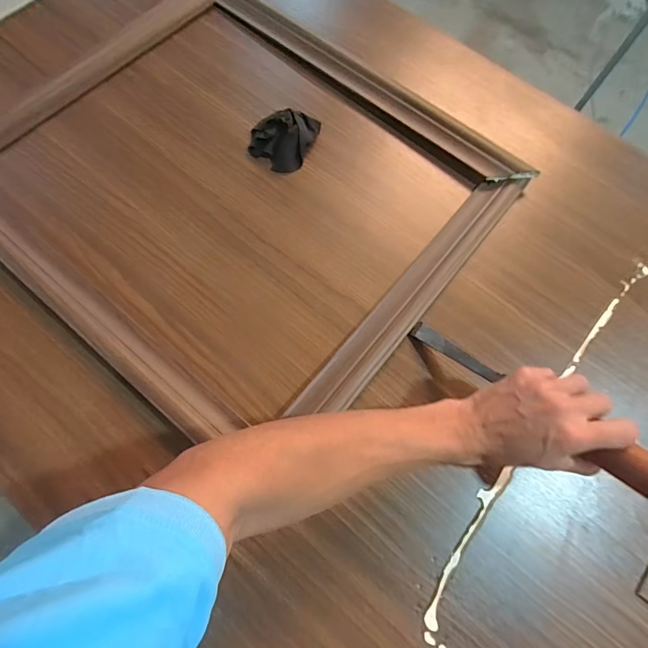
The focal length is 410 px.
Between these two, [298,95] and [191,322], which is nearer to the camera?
[191,322]

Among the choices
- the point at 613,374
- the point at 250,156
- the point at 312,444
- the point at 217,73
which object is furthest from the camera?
the point at 217,73

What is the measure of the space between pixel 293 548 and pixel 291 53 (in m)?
0.661

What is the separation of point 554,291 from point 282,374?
1.139 feet

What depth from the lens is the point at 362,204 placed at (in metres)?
0.530

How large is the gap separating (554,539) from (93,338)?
1.673ft

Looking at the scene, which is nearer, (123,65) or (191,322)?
(191,322)

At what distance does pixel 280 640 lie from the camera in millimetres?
364

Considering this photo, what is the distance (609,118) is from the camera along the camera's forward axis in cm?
187.6

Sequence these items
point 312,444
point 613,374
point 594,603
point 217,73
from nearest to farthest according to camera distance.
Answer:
point 312,444 < point 594,603 < point 613,374 < point 217,73

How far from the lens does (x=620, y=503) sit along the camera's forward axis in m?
0.418

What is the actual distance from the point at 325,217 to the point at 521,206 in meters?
0.260

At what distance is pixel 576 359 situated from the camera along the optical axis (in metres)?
0.467

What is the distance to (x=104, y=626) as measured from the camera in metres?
0.148

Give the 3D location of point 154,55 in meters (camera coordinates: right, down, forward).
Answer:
(-0.254, -0.402, 0.612)

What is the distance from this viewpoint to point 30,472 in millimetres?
393

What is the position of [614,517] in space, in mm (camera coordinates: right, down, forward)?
(293, 196, 413)

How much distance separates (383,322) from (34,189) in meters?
0.468

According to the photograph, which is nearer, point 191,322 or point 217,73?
point 191,322

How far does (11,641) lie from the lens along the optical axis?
0.129 m

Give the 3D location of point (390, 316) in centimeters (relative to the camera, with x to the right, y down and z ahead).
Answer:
(7.5, -0.9, 46.3)

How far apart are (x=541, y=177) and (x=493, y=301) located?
212mm

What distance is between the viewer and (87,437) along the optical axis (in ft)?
1.350
